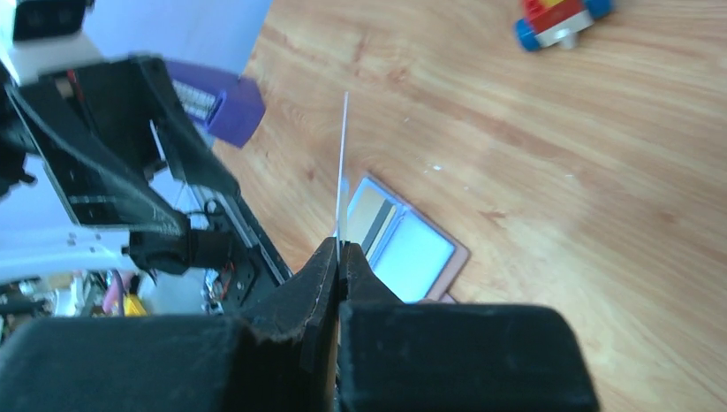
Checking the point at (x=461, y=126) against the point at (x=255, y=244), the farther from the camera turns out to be the point at (x=255, y=244).
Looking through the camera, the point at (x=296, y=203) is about 51 centimeters away.
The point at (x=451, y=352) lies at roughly 3 centimeters from the camera.
